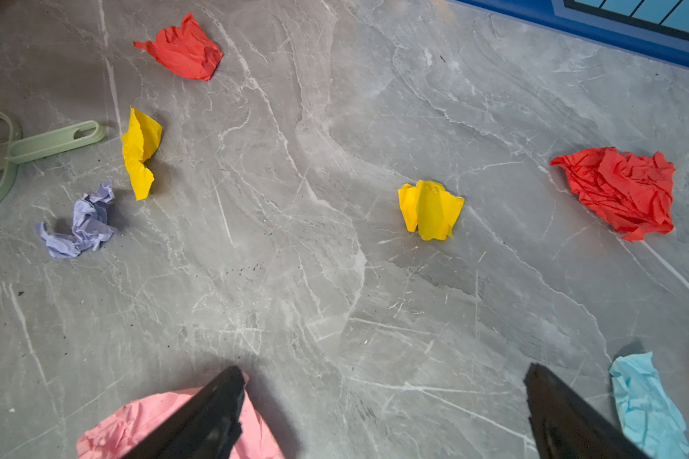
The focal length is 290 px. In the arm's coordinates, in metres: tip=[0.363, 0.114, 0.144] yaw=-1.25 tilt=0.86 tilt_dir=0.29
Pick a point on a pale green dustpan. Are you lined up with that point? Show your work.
Pale green dustpan: pixel (54, 137)
Spot straight below the gripper: (373, 359)
Offset right in the image ≈ -0.299 m
Offset up in the image ≈ 0.177 m
Image right, in the arm's axes = (cos(yaw), sin(yaw)) = (cos(-1.25), sin(-1.25)) = (0.315, -0.949)
Image up, in the arm's axes = (-sin(yaw), cos(yaw)) = (0.949, 0.315)
Move = offset right · image right + offset up · image up = -0.299 · (0.315, -0.949) + 0.177 · (0.949, 0.315) = (0.074, 0.340) m
New position = tip + move = (0.363, 0.114) + (0.074, 0.340) = (0.437, 0.454) m
Length of the move = √(0.074² + 0.340²) = 0.348 m
Lined up (within 0.02 m)? 0.348 ≥ 0.02, so no
